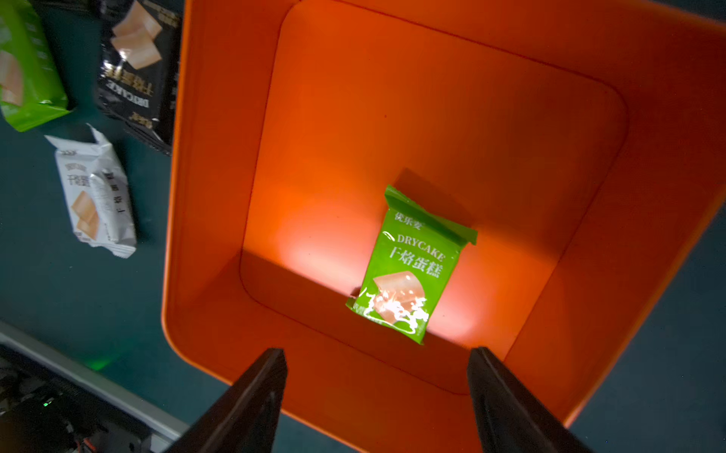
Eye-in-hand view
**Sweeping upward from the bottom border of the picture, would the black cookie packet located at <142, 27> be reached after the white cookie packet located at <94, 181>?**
yes

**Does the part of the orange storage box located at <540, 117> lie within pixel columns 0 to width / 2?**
no

